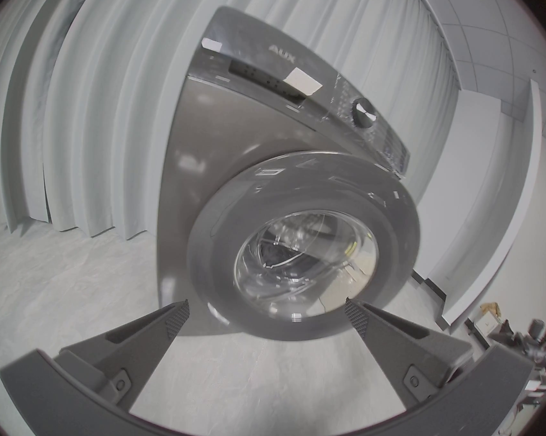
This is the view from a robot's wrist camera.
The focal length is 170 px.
[INFO] depth order the point at (192, 152) vs the door at (301, 261) - farther: door at (301, 261)
[INFO] range to the point at (287, 347) (mm): 594
[INFO] the door at (301, 261) distance from the point at (275, 116) (mm): 436
[INFO] depth reading for the point at (266, 326) (mm): 375
